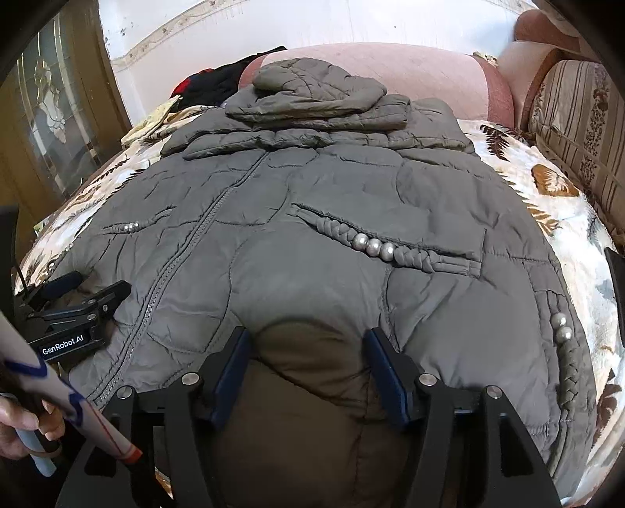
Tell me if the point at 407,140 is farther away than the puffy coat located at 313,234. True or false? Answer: True.
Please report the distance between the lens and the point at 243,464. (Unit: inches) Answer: 2.6 inches.
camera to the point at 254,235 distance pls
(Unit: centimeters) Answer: 15.5 centimeters.
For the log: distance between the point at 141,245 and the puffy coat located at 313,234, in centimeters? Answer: 15.3 centimeters.
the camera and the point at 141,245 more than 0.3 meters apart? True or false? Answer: False.
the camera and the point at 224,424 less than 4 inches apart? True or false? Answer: True.
